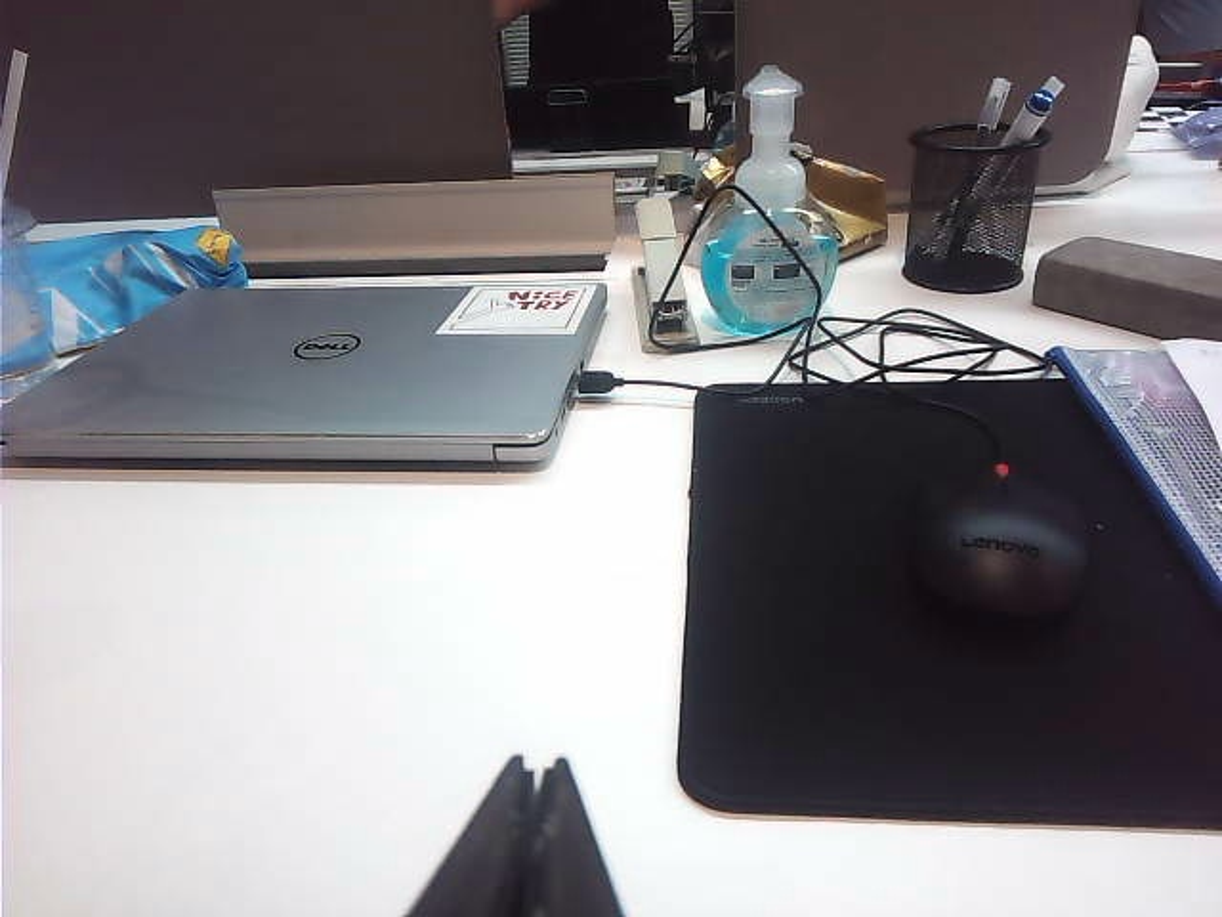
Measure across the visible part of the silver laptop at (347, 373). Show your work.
True span ~ 31.7 cm
Edge pixels: (58, 373), (577, 373)
Span in pixels = 577 - 58 = 519 px
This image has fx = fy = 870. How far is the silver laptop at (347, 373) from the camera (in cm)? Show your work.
Distance = focal length * true span / span in pixels = 870 * 31.7 / 519 = 53.1 cm
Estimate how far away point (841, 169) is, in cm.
66.2
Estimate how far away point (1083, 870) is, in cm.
23.6
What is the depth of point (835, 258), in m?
0.55
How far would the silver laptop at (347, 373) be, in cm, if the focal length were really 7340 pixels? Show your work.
Distance = focal length * true span / span in pixels = 7340 * 31.7 / 519 = 448.3 cm
